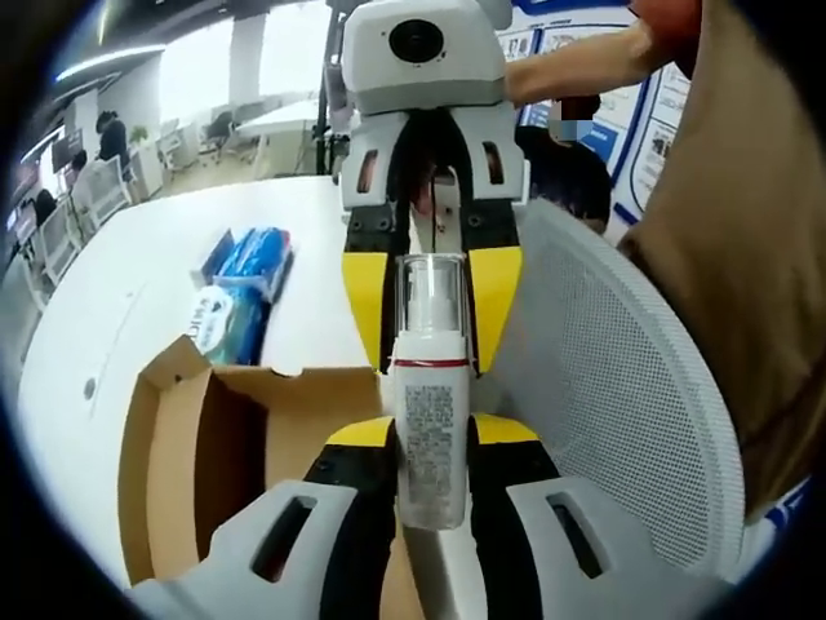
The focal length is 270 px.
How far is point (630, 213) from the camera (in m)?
1.071
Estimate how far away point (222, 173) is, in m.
2.454
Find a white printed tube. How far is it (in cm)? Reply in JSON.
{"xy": [431, 367], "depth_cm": 9.1}
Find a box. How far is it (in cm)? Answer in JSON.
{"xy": [213, 435], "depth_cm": 15.4}
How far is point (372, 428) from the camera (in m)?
0.092
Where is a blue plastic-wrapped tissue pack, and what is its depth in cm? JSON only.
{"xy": [230, 310], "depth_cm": 24.9}
